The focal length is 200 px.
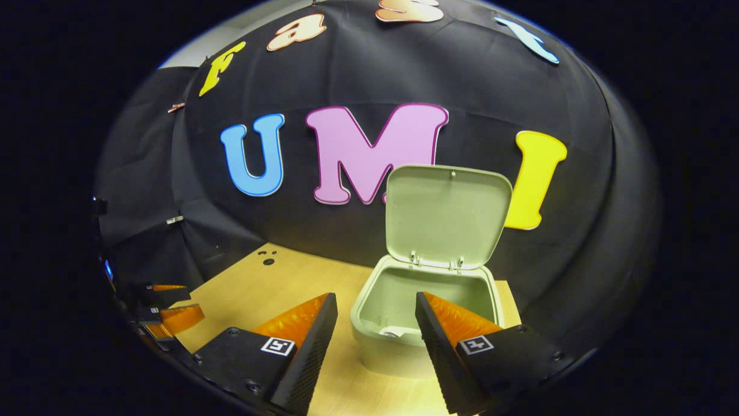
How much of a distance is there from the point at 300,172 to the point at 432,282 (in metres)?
0.460

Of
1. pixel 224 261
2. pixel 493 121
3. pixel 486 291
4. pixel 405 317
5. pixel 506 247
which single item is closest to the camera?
pixel 486 291

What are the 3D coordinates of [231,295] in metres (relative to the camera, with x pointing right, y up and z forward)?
(-0.496, -0.344, 0.483)

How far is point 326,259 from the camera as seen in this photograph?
74.8 cm

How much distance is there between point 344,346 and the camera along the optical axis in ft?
1.175

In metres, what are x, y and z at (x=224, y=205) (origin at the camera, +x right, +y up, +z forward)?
(-0.671, 0.020, 0.710)

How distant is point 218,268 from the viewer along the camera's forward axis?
70.9 centimetres

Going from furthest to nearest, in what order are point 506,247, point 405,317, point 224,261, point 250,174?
point 224,261 → point 250,174 → point 506,247 → point 405,317

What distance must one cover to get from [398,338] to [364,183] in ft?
1.288

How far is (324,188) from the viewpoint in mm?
518

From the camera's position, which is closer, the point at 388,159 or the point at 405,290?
the point at 405,290

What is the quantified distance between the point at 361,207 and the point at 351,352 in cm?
43.4

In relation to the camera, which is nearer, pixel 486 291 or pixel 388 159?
pixel 486 291

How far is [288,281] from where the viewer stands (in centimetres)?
60.5

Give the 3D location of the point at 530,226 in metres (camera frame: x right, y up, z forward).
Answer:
(0.437, -0.052, 0.387)

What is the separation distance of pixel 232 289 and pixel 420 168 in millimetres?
751

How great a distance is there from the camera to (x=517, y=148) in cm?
31.8

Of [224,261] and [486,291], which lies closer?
[486,291]

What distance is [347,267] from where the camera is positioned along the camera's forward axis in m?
0.699

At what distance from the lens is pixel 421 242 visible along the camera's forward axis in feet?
0.987

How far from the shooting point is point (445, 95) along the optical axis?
325 millimetres

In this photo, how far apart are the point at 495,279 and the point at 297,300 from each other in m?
0.669

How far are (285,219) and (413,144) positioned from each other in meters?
0.517
